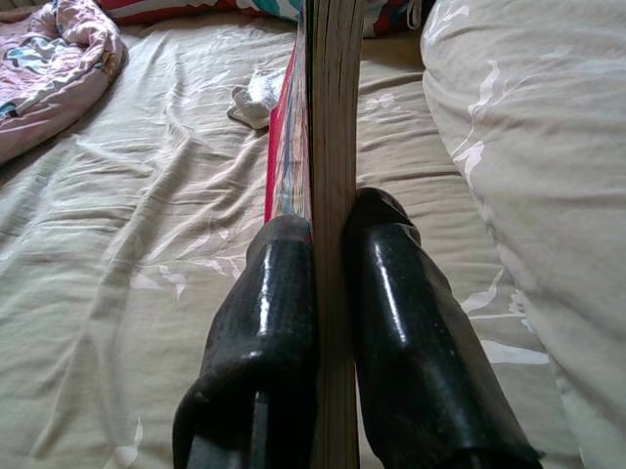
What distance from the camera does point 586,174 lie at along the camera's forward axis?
217mm

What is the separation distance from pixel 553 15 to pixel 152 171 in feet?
1.406

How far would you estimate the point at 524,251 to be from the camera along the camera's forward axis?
9.27 inches

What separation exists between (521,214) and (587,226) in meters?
0.043

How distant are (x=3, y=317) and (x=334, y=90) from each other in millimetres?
385

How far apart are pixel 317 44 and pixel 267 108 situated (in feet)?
1.393

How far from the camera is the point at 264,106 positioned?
47.9 centimetres

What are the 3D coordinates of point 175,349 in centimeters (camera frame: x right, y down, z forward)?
(-9.8, 8.8, 28.4)

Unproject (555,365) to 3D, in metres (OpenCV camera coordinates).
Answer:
(0.136, 0.076, 0.215)

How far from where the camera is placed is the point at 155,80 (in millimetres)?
633

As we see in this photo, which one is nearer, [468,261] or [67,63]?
[468,261]

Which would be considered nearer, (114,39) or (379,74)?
(379,74)

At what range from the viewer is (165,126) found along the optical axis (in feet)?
1.722

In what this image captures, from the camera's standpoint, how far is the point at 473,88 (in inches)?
13.06

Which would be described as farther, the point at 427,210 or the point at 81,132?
the point at 81,132

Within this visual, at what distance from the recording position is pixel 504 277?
267mm

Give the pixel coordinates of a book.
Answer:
(327, 108)

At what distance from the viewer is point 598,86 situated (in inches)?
10.08
